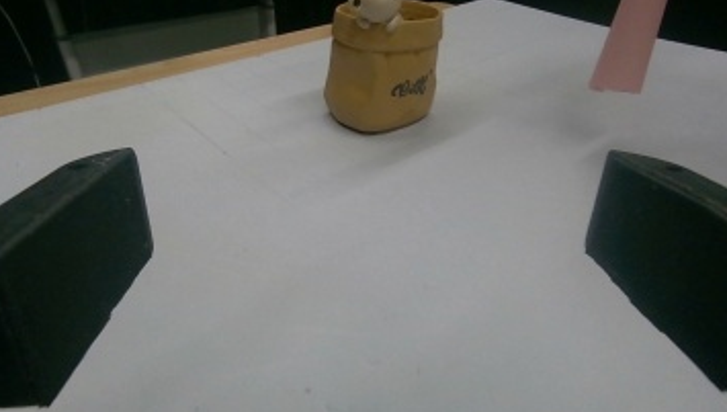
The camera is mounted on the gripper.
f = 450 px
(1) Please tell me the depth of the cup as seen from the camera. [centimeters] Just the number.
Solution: 29.4
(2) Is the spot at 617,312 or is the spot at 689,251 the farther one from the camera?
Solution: spot at 617,312
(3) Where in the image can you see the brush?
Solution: not found
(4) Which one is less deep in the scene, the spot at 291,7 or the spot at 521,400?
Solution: spot at 521,400
